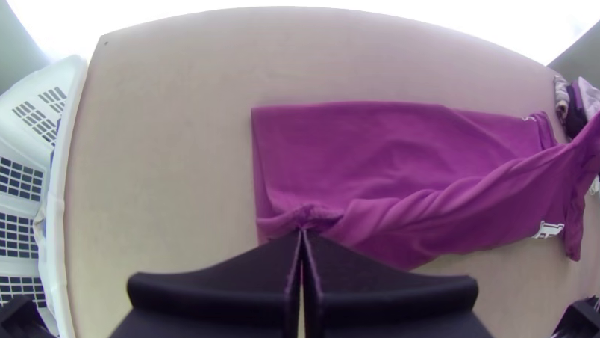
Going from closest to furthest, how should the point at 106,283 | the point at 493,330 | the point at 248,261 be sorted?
the point at 248,261 → the point at 106,283 → the point at 493,330

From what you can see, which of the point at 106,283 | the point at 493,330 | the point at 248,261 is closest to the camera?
the point at 248,261

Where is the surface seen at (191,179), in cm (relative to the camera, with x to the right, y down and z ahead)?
(-11.0, 1.1, 24.5)

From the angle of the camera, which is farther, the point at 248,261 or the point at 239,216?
the point at 239,216

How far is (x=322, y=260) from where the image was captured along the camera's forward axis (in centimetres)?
6.6

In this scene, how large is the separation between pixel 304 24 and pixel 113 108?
0.281 metres

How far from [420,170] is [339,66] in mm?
161

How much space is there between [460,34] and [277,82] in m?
0.386

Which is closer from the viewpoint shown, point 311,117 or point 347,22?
point 311,117

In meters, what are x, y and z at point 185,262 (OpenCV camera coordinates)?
(-0.112, 0.090, 0.222)

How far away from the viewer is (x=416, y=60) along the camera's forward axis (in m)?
0.330

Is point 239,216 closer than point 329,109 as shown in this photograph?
Yes

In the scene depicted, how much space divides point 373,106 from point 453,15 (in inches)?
16.03

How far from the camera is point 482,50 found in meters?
0.377

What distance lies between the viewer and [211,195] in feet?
0.798

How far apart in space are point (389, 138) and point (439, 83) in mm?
151

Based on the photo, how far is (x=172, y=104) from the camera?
26.6cm

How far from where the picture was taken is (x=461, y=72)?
34.2cm

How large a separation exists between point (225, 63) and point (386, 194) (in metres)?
0.239

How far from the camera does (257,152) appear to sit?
25.9 cm

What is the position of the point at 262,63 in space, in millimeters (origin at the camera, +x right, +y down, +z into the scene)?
(-46, -129, 294)

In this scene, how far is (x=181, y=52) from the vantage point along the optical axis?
28.7 centimetres

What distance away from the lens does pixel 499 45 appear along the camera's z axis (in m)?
0.401
